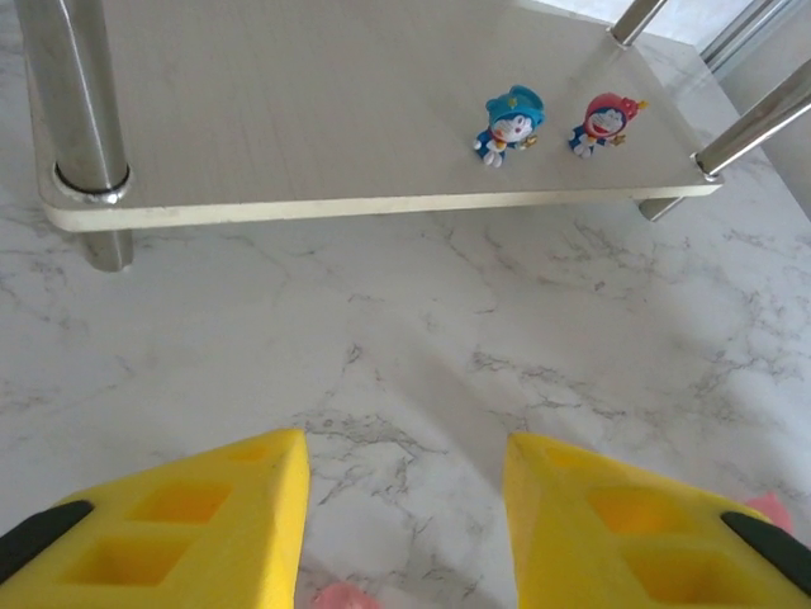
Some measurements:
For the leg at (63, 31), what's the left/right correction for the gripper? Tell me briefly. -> Around 104 millimeters left.
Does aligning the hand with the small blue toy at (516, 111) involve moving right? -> yes
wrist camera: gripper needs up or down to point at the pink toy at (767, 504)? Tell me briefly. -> It has to go down to point at the pink toy at (767, 504).
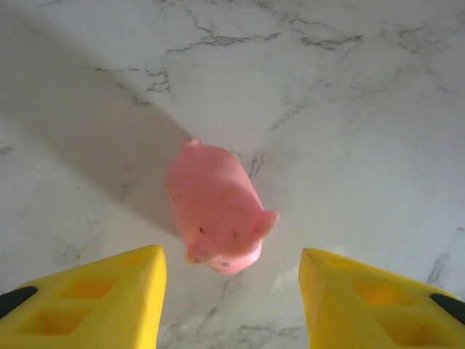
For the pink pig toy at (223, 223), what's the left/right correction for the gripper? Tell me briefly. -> Around 4 millimeters left.
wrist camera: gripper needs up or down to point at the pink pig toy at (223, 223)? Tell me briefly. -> It has to go up to point at the pink pig toy at (223, 223).
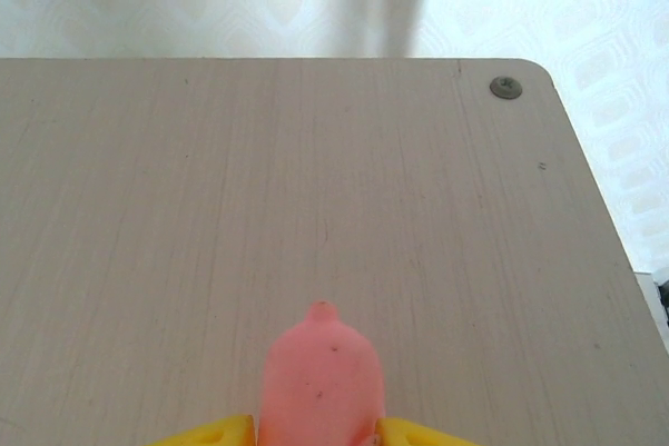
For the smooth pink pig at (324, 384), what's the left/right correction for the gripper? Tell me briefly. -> Around 2 millimeters right.
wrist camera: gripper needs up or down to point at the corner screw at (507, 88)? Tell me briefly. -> It has to go up to point at the corner screw at (507, 88).
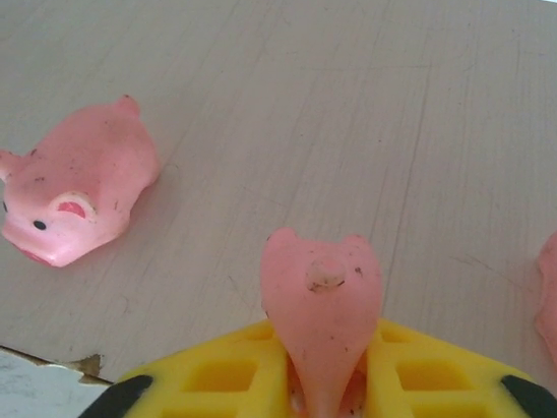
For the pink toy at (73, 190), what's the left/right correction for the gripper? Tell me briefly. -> Around 63 millimeters left.
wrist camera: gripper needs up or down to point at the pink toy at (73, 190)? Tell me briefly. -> It has to go up to point at the pink toy at (73, 190).
